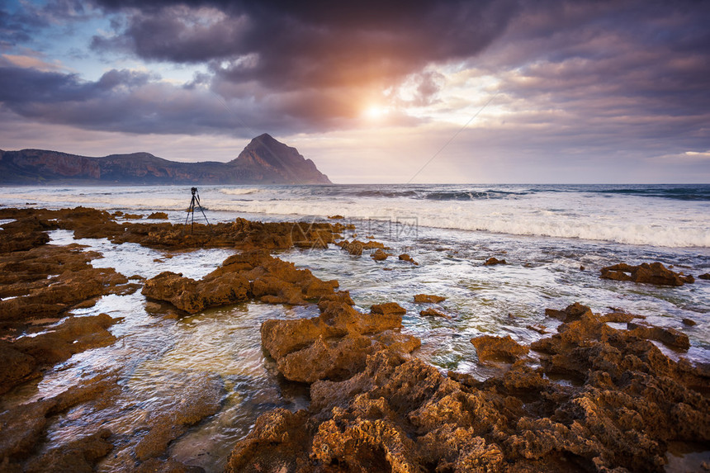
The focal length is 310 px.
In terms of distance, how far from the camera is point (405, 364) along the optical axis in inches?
112

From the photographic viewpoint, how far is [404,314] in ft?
17.7

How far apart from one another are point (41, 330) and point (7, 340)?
1.39 ft

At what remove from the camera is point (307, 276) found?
689 cm

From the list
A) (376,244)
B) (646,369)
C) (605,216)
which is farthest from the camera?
(605,216)

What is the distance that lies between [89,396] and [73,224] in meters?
16.5

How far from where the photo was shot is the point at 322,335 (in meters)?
4.40

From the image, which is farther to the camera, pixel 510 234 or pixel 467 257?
pixel 510 234

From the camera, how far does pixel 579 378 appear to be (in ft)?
11.3

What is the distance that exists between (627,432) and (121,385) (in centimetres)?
457

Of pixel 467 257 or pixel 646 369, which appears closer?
pixel 646 369

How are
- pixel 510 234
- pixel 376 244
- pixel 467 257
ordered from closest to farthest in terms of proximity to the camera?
1. pixel 467 257
2. pixel 376 244
3. pixel 510 234

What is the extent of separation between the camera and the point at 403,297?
6246mm

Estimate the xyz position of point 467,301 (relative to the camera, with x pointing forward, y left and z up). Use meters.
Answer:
(5.95, -2.17, -1.25)

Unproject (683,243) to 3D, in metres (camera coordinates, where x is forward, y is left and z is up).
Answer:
(11.06, -11.73, -0.27)

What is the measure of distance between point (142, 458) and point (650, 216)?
76.1ft

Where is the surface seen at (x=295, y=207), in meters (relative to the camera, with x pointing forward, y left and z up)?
(25.14, 4.86, 2.35)

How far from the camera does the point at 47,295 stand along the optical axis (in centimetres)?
548

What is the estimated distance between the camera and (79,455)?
89.5 inches

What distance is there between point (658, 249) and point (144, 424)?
47.8 ft

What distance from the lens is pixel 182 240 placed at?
11469mm

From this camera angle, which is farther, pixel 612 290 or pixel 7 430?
pixel 612 290

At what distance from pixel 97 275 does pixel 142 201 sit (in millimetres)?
33352
